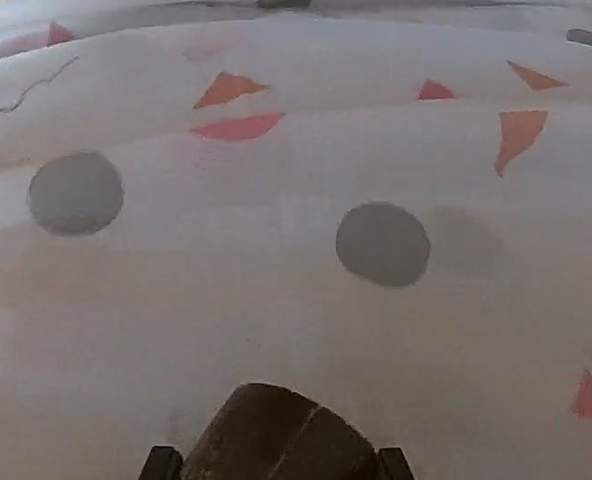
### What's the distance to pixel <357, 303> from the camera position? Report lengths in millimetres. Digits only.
164

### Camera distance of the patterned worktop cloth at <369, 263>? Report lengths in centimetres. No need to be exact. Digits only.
17

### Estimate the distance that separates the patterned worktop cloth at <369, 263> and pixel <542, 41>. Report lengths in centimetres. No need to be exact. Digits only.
22

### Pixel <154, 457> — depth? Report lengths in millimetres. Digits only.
102

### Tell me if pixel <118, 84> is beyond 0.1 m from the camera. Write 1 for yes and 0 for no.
1

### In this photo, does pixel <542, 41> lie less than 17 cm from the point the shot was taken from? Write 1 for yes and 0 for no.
0

